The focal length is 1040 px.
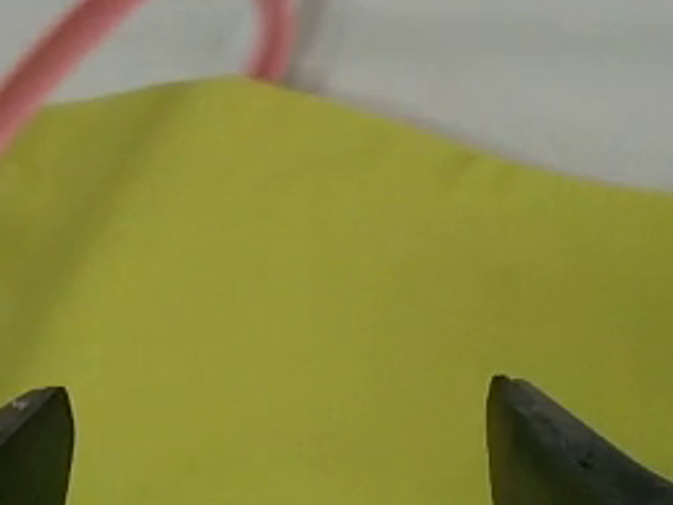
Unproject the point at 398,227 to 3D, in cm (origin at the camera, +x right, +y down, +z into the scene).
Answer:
(2.4, -1.0, 40.5)

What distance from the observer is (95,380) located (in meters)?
0.447

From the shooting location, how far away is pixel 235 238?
0.443 m

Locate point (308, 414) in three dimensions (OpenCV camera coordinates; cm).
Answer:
(-1.1, 6.1, 39.1)

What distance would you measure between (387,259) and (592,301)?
0.084m

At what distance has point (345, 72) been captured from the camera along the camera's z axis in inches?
18.15

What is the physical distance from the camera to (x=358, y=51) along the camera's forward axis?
0.461m

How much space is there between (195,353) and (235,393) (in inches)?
1.15

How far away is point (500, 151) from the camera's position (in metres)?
0.404

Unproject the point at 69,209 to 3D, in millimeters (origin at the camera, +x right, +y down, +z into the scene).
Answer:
(-131, -21, 510)

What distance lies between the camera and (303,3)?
0.475m

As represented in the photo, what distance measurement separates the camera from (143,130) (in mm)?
499

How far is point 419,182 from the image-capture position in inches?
16.03

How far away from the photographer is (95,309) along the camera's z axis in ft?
1.532
